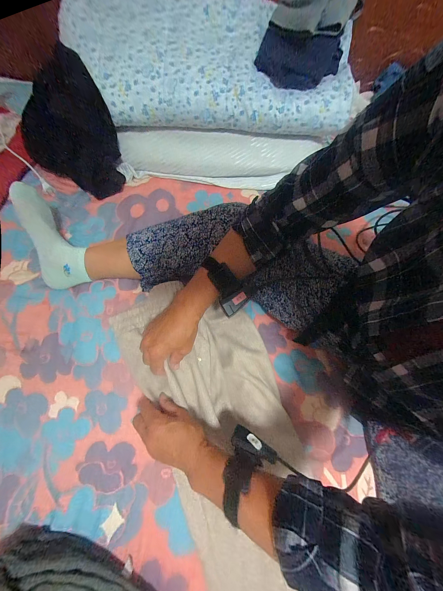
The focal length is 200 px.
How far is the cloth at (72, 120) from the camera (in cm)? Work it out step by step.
Endpoints: (47, 60), (117, 193)
True size ≈ 38.8 cm
Size in pixels = √((117 - 47)² + (193 - 60)²) = 150 px
Distance from the camera = focal length · true size / size in pixels = 200 · 38.8 / 150 = 51.7 cm
